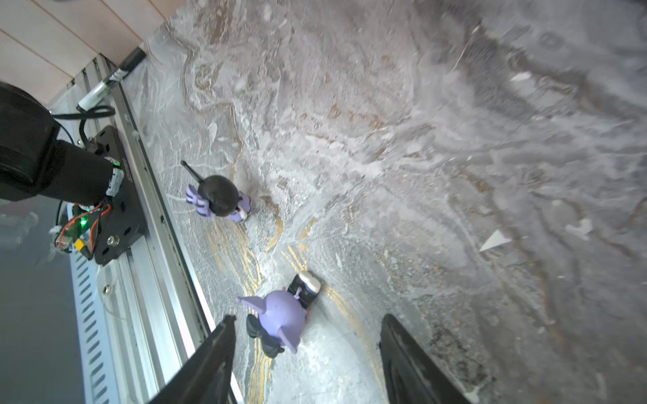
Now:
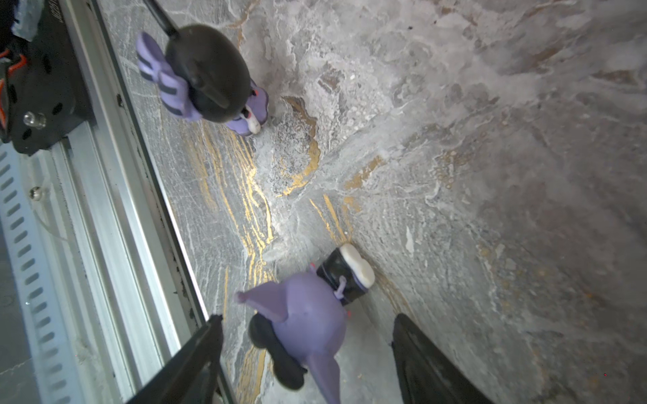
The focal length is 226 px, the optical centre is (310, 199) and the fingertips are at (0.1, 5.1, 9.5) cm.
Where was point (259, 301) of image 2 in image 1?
[248, 301]
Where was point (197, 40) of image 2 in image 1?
[212, 182]
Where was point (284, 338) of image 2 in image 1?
[265, 324]
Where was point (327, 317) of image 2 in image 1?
[289, 307]
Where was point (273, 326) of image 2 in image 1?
[260, 319]
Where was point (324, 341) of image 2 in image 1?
[287, 320]
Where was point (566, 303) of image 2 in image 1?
[427, 275]
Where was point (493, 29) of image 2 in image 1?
[354, 145]
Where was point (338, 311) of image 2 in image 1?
[297, 305]
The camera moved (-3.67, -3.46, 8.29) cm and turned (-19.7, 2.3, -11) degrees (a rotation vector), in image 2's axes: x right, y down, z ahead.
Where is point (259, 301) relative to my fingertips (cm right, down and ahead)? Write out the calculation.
Match in image 1: (248, 301)
Lens distortion: small
With the camera's turn undone = (248, 301) rotated by (19.7, -2.3, 11) degrees = (233, 205)
Disparity in y = 205 − 301 = -96 px
Pixels from centre = 205 − 199 = 6 px
Depth = (focal length × move down − pixels from centre × move ahead) ÷ disparity = (226 × (-3.46) − 6 × 8.29) ÷ (-96) = (-781.96 − 49.74) ÷ (-96) = -831.7 ÷ (-96) = 8.7 cm
Right of the camera ≈ -2.0 cm
Down from the camera ≈ 3.7 cm
From the fingertips = (right, down, depth) − fingertips = (-2.0, 3.7, 8.7) − (0.1, 5.1, 9.5) = (-2.1, -1.4, -0.8) cm
Between the fingers? maybe
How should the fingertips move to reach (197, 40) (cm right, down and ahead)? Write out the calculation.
Match in image 1: (212, 182)
Lens distortion: small, but non-square pixels can throw off triangulation
Depth by eye ≈ 8.6 cm
Right of the camera ≈ -4.3 cm
Down from the camera ≈ -5.6 cm
From the fingertips = (right, down, depth) − fingertips = (-4.3, -5.6, 8.6) − (0.1, 5.1, 9.5) = (-4.4, -10.7, -0.9) cm
Between the fingers? no
